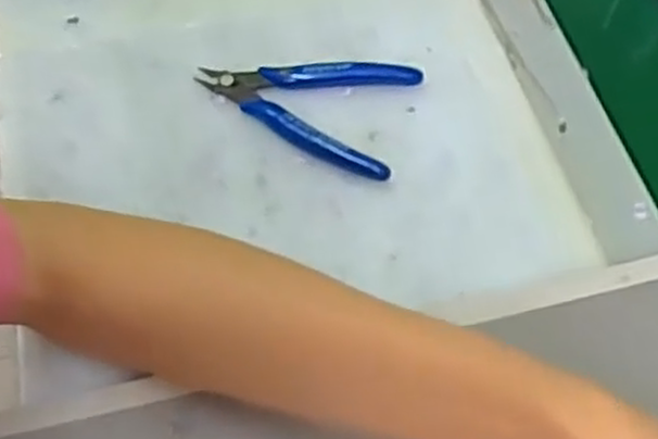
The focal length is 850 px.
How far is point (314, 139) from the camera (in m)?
0.467
